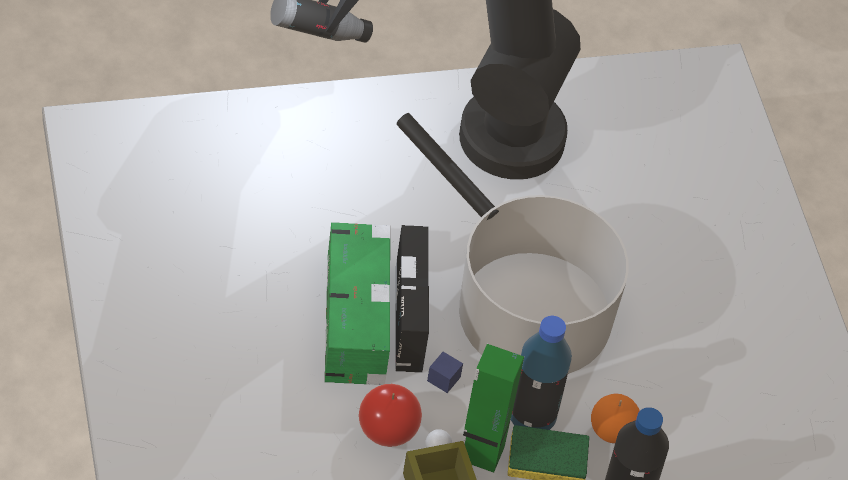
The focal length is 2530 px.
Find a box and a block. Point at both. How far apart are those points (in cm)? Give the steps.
Box: at (412, 299), depth ≈ 307.1 cm
Block: at (445, 372), depth ≈ 307.9 cm
Offset across the image ≈ 9.8 cm
Depth offset = 307.9 − 307.1 = 0.8 cm
Distance = √(offset across the image² + depth offset²) = √(9.8² + 0.8²) = 9.8 cm
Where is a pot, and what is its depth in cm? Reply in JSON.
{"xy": [533, 265], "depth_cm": 322.7}
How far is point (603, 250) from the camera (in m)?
3.170
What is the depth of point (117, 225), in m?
3.207
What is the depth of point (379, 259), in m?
3.120
